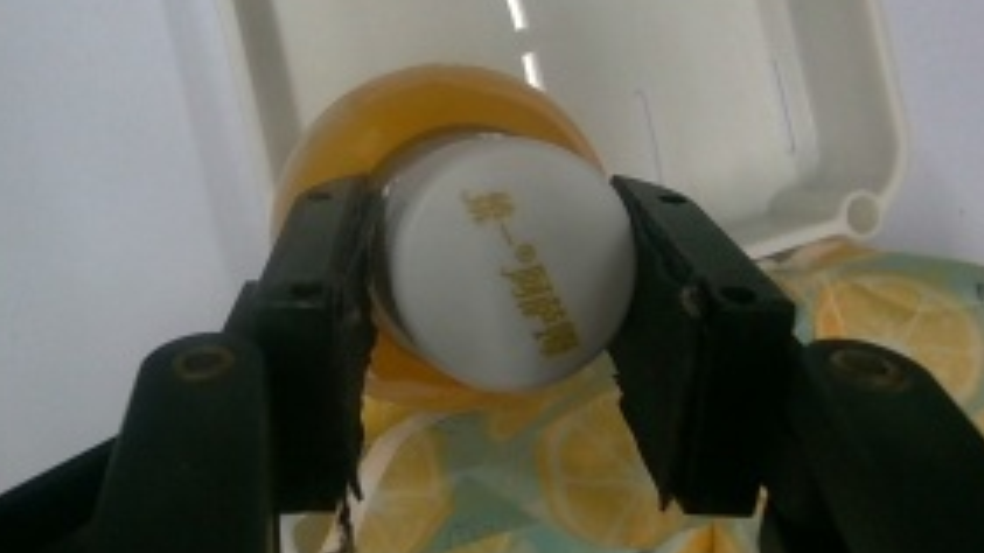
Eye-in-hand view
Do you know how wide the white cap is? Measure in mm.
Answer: Roughly 30 millimetres.
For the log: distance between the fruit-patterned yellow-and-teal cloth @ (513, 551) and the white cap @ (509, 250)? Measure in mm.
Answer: Roughly 200 millimetres.
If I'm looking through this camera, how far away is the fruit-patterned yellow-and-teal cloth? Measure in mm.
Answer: Roughly 255 millimetres.
